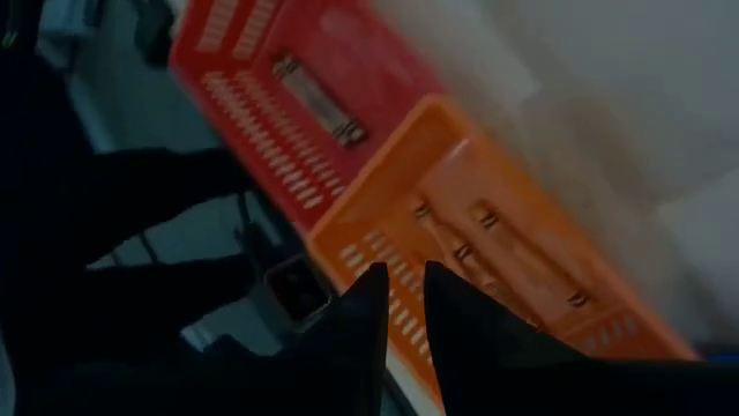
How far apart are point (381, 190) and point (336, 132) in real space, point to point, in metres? approximately 0.062m
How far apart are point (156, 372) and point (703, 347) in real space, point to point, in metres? approximately 0.235m
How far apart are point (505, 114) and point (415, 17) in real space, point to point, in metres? approximately 0.075m
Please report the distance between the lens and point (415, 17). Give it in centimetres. approximately 21.1cm
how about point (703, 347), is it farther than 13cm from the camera yes
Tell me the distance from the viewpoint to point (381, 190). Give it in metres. approximately 0.209m
